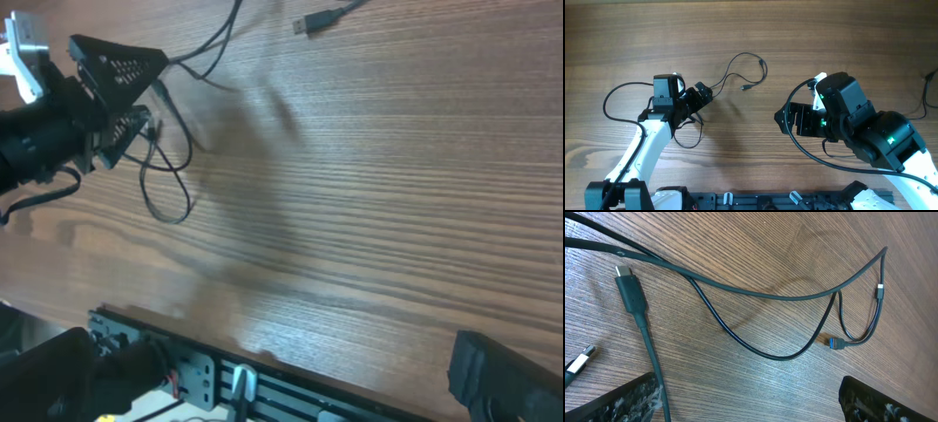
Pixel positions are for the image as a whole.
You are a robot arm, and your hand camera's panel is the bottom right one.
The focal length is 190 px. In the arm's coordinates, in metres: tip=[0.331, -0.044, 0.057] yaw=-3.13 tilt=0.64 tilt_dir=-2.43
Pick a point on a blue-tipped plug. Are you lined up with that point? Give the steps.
Blue-tipped plug: pixel (832, 342)
Where the gripper would land if it went straight down: (708, 352)
Error right in the picture ≈ 0.153 m
Error up in the picture ≈ -0.005 m, ignoring height (the point only appears above the landing spot because of the viewpoint)
Picture right, in the arm's axes = (cos(yaw), sin(yaw)) = (cos(-3.13), sin(-3.13)) = (-1.000, -0.012)
Picture up, in the arm's axes = (-sin(yaw), cos(yaw)) = (0.012, -1.000)
Move = error right × picture right + error up × picture up = 0.153 × (-1.000, -0.012) + (-0.005) × (0.012, -1.000) = (-0.153, 0.003) m
Target = tip + move = (0.331, -0.044) + (-0.153, 0.003) = (0.178, -0.041) m
Length of the move = √((-0.153)² + 0.003²) = 0.153 m
Lined up (within 0.02 m)? 0.153 ≥ 0.02, so no
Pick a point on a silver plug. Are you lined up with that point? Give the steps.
Silver plug: pixel (579, 362)
Where the gripper would land if it went straight down: (708, 352)
Error right in the picture ≈ -0.082 m
Error up in the picture ≈ 0.005 m, ignoring height (the point only appears below the landing spot because of the viewpoint)
Picture right, in the arm's axes = (cos(yaw), sin(yaw)) = (cos(-3.13), sin(-3.13)) = (-1.000, -0.012)
Picture up, in the arm's axes = (-sin(yaw), cos(yaw)) = (0.012, -1.000)
Move = error right × picture right + error up × picture up = -0.082 × (-1.000, -0.012) + 0.005 × (0.012, -1.000) = (0.082, -0.004) m
Target = tip + move = (0.331, -0.044) + (0.082, -0.004) = (0.413, -0.048) m
Length of the move = √(0.082² + (-0.004)²) = 0.082 m
Lined up (within 0.02 m)? 0.082 ≥ 0.02, so no
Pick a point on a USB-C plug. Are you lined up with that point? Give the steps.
USB-C plug: pixel (625, 272)
Where the gripper would land if it went straight down: (708, 352)
Error right in the picture ≈ -0.056 m
Error up in the picture ≈ 0.062 m
Picture right, in the arm's axes = (cos(yaw), sin(yaw)) = (cos(-3.13), sin(-3.13)) = (-1.000, -0.012)
Picture up, in the arm's axes = (-sin(yaw), cos(yaw)) = (0.012, -1.000)
Move = error right × picture right + error up × picture up = -0.056 × (-1.000, -0.012) + 0.062 × (0.012, -1.000) = (0.057, -0.061) m
Target = tip + move = (0.331, -0.044) + (0.057, -0.061) = (0.388, -0.105) m
Length of the move = √(0.057² + (-0.061)²) = 0.083 m
Lined up (within 0.02 m)? 0.083 ≥ 0.02, so no
